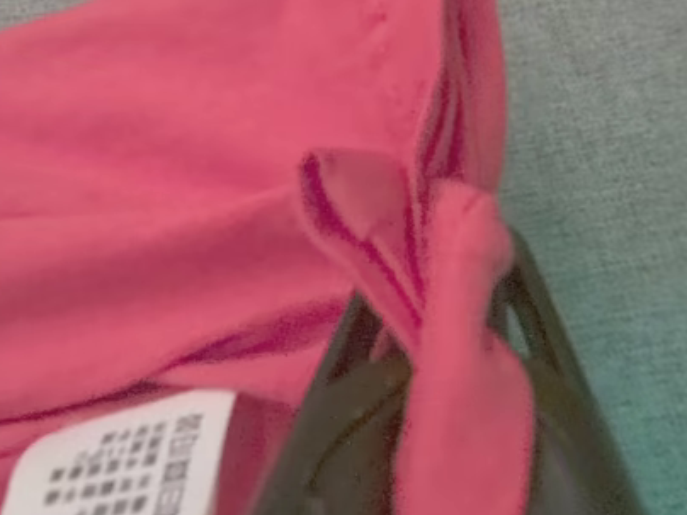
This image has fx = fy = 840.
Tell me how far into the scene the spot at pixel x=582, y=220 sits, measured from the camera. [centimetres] That's 15.0 centimetres.
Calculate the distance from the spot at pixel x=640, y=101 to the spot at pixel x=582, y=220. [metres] They're about 0.028 metres apart.
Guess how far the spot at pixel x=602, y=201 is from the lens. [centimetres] 15.0 centimetres, roughly.
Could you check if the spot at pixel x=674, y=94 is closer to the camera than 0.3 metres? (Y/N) Y
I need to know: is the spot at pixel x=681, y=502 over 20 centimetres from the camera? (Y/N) N
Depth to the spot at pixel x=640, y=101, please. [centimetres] The spot at pixel x=640, y=101 sits about 15.6 centimetres away.
